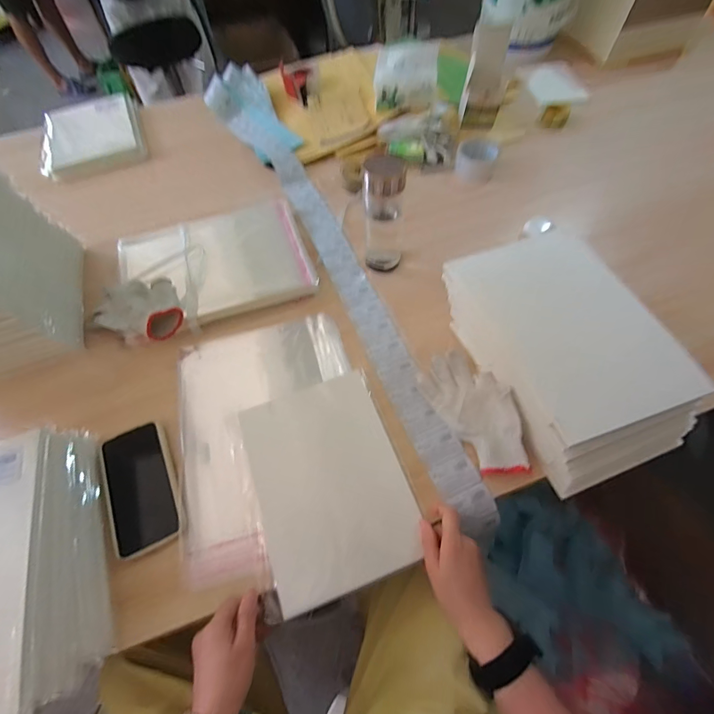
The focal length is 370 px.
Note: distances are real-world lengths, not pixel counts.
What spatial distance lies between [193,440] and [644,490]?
1015mm

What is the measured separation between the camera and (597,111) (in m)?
0.953

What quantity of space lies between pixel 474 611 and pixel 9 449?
1.754 feet

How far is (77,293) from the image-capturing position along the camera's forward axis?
63.6 cm

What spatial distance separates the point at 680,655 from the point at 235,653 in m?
0.953

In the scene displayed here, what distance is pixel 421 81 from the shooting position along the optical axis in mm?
846

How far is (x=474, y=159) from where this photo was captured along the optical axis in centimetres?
78.5

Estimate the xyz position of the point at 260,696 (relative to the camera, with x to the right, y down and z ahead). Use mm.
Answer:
(-131, 461, 497)

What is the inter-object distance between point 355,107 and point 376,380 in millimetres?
739

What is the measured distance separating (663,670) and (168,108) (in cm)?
172.8

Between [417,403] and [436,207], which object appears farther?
[436,207]

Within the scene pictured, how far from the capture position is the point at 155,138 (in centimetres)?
91.9

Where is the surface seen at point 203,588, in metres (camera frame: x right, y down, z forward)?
(-0.178, 0.269, 0.426)

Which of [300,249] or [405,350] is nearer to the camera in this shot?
[405,350]

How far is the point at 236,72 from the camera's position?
3.162ft

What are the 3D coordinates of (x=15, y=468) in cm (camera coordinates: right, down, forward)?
(-36.9, 12.1, 39.6)

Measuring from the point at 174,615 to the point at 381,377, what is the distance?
382 millimetres

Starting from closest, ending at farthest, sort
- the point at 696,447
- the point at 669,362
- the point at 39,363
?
1. the point at 669,362
2. the point at 39,363
3. the point at 696,447

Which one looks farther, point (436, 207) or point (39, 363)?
point (436, 207)

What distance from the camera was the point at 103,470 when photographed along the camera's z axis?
0.495 m

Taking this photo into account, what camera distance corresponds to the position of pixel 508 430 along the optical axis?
0.471 metres

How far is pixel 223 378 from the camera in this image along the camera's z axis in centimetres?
56.0

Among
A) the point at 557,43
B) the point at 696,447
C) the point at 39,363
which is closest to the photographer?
the point at 39,363
